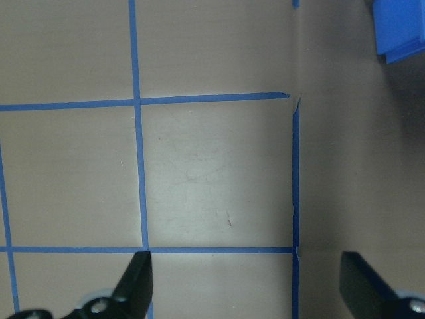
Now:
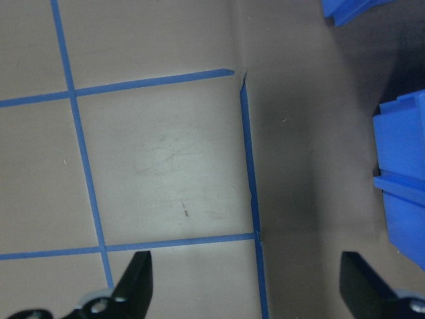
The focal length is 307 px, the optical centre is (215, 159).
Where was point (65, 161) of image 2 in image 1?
[121, 163]
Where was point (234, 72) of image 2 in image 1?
[289, 95]
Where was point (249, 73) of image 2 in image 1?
[303, 98]
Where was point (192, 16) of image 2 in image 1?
[256, 42]
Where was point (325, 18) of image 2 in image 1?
[377, 55]
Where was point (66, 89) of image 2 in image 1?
[132, 97]
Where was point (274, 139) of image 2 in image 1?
[321, 160]
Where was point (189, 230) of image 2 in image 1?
[231, 239]
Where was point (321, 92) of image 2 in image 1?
[369, 120]
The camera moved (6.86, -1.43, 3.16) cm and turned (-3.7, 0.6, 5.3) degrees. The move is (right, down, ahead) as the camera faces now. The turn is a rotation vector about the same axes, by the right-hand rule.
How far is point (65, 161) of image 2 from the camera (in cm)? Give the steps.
Same point in image 1: (121, 163)
Lens distortion: small
Corrected for the turn = (121, 163) rotated by (3.7, -0.6, -5.3) degrees = (117, 152)
Parallax in x = 117 - 65 = 52 px
Pixels from centre = 117 - 215 = -98 px
Depth = (focal length · move right - pixels from centre · move ahead) / parallax = (307 · 6.86 - (-98) · 3.16) / 52 = (2106.02 - (-309.68)) / 52 = 2415.7 / 52 = 46.5 cm
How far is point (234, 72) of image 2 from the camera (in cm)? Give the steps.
Same point in image 1: (289, 95)
Lens distortion: small
Corrected for the turn = (289, 95) rotated by (3.7, -0.6, -5.3) degrees = (280, 68)
Parallax in x = 280 - 234 = 46 px
Pixels from centre = 280 - 215 = 65 px
Depth = (focal length · move right - pixels from centre · move ahead) / parallax = (307 · 6.86 - 65 · 3.16) / 46 = (2106.02 - 205.4) / 46 = 1900.62 / 46 = 41.3 cm
